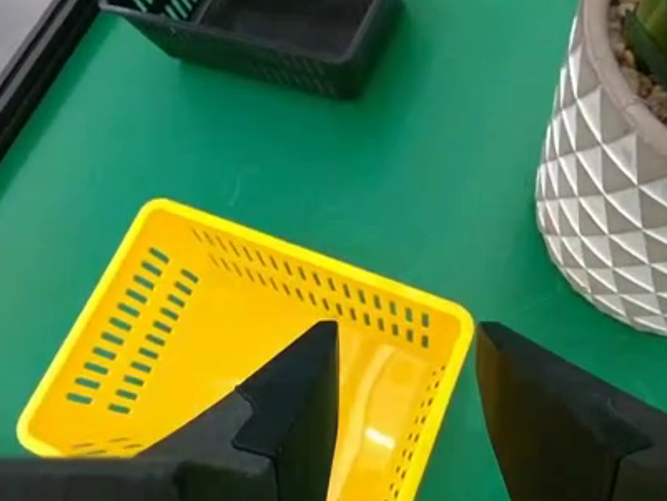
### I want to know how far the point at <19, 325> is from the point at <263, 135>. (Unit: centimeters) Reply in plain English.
It comes to 17.2cm.

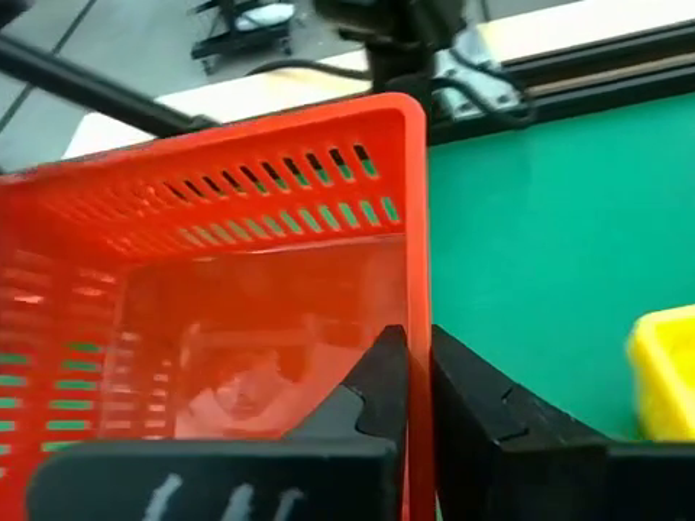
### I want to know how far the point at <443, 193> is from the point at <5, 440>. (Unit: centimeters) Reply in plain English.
It comes to 30.2cm.

